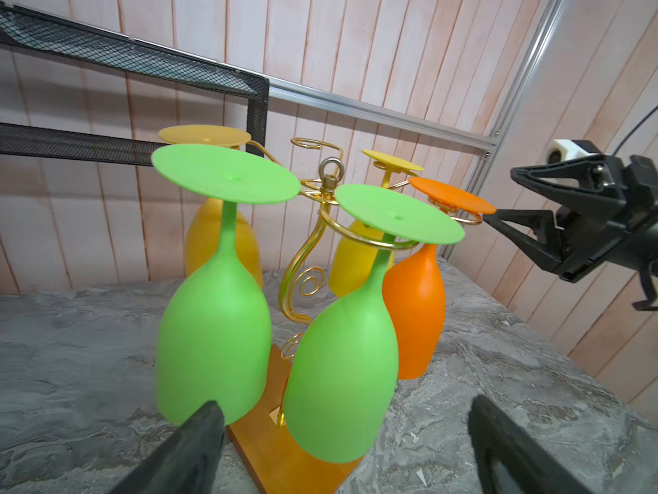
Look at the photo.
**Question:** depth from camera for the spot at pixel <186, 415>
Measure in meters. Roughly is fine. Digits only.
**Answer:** 0.20

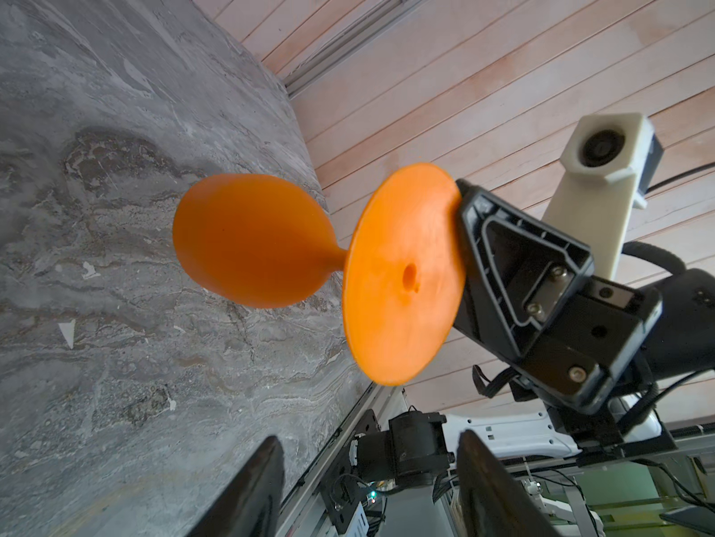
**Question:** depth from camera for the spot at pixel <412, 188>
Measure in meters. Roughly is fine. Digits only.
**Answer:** 0.10

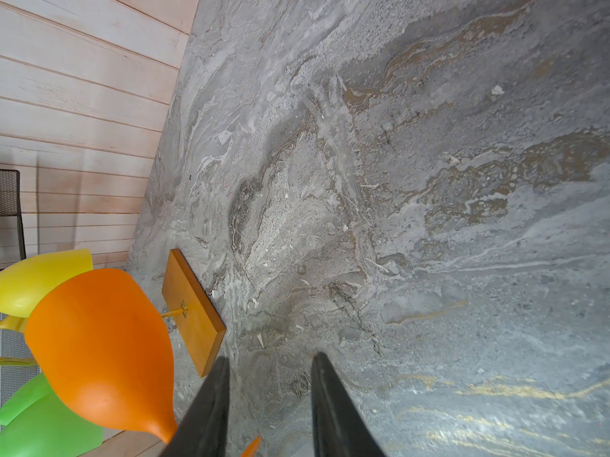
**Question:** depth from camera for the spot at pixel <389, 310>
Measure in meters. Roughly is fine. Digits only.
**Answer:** 0.25

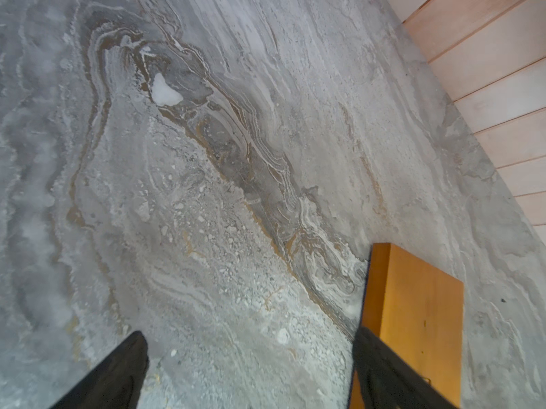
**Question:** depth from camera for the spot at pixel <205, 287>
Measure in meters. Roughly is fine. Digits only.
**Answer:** 0.14

